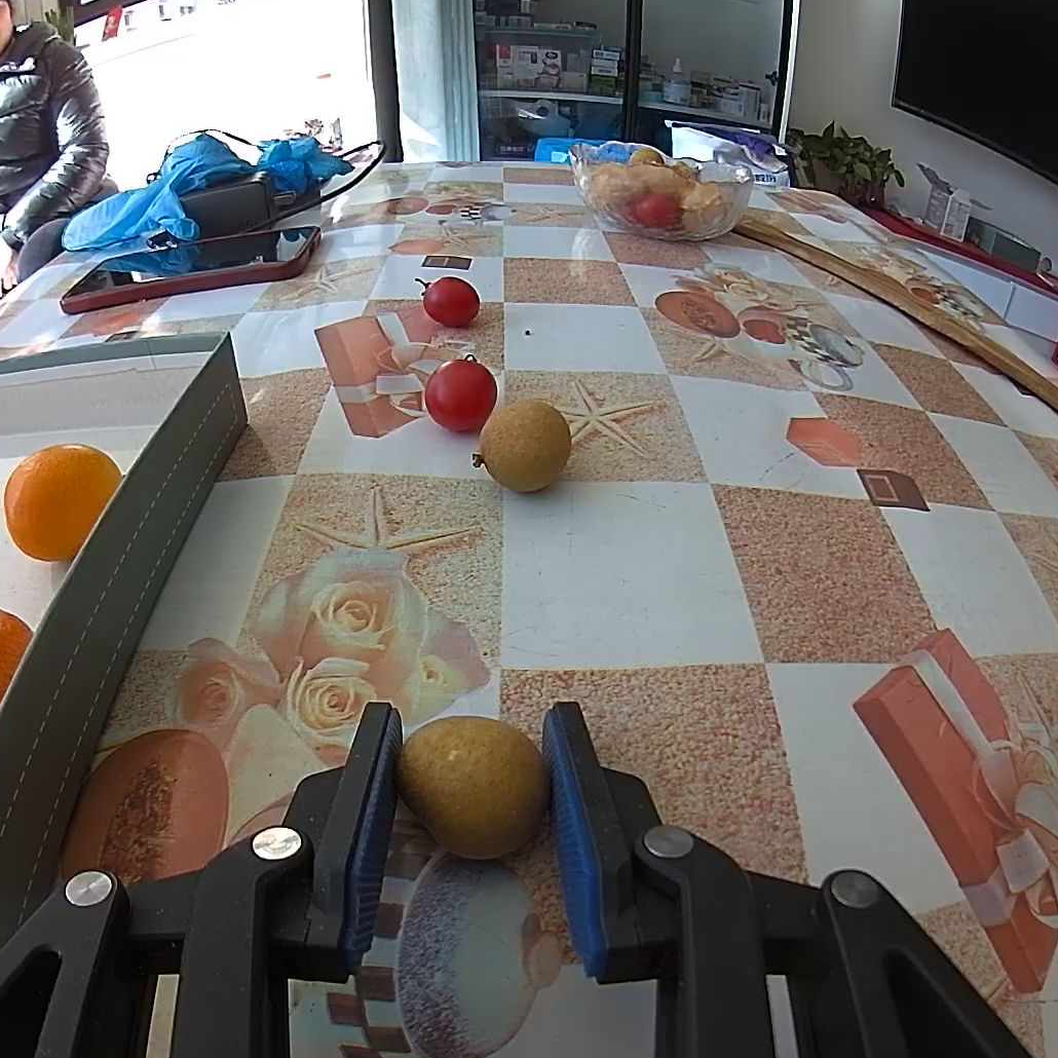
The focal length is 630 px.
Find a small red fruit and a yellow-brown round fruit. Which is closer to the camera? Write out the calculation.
Small red fruit: at (459, 395), depth ≈ 18.9 cm
Yellow-brown round fruit: at (470, 776), depth ≈ 10.0 cm
Depths: 10.0 < 18.9
Closer: yellow-brown round fruit
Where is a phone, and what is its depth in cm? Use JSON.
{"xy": [259, 257], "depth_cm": 31.4}
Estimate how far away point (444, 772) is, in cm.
10.1
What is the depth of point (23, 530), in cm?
14.2
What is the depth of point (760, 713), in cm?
12.9
